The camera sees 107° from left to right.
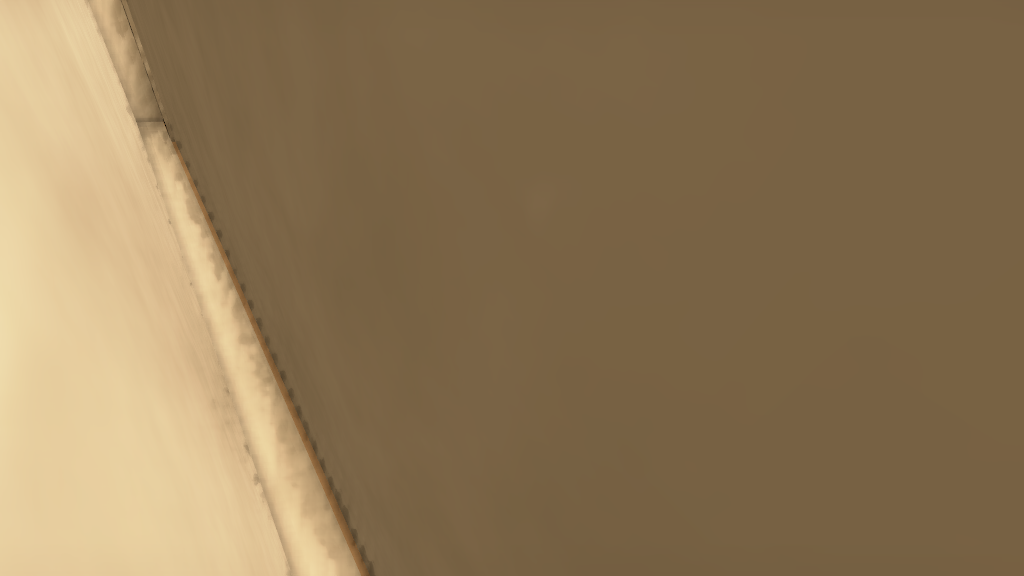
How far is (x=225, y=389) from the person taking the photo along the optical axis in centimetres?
128.8

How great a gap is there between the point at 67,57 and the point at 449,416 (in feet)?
2.566

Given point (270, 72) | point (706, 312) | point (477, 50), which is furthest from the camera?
point (270, 72)

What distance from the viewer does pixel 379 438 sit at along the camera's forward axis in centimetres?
50.3

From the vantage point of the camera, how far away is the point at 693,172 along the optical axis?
106mm

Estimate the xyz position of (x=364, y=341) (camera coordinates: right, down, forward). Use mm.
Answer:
(-161, 58, 420)

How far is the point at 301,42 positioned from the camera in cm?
30.4

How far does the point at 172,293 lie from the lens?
0.765 meters

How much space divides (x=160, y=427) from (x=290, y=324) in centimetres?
59.5

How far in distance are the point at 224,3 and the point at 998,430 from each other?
2.253 ft

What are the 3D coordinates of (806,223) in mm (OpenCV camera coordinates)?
(69, -15, 90)

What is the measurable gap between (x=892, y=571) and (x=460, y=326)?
197 mm

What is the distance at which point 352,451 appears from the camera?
27.79 inches

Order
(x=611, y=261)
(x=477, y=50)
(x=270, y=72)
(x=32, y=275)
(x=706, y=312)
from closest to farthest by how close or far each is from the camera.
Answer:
(x=706, y=312) < (x=611, y=261) < (x=477, y=50) < (x=32, y=275) < (x=270, y=72)

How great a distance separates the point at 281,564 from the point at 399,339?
0.919m

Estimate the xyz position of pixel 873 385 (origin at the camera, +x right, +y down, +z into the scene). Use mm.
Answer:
(84, 23, 90)

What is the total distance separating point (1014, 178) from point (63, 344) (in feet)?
1.062

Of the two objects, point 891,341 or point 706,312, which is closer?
point 891,341

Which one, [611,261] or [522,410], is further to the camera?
[522,410]

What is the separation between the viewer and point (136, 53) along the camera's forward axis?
261.2 cm

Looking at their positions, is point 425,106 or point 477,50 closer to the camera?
point 477,50

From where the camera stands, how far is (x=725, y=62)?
0.093m

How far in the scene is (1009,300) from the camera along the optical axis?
7.1 cm
